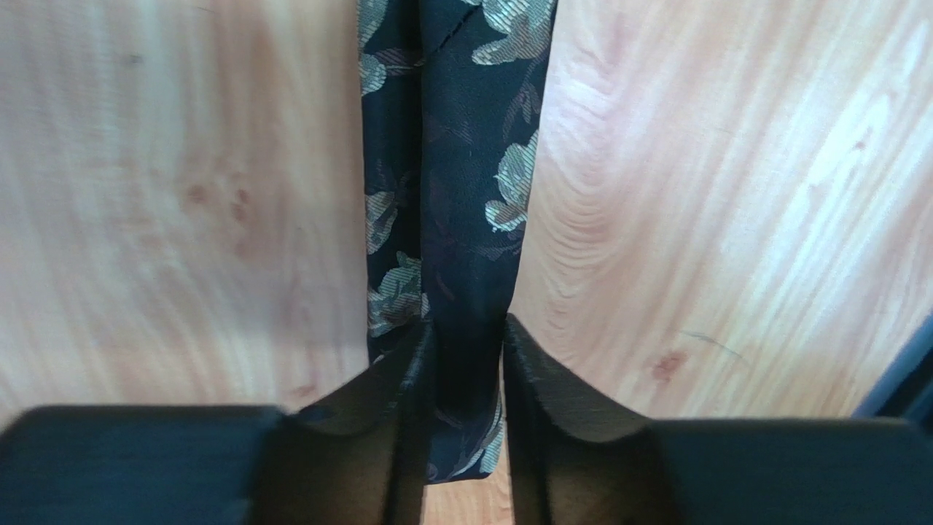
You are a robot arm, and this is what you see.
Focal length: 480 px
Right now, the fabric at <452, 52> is 0.08 m from the gripper tips.
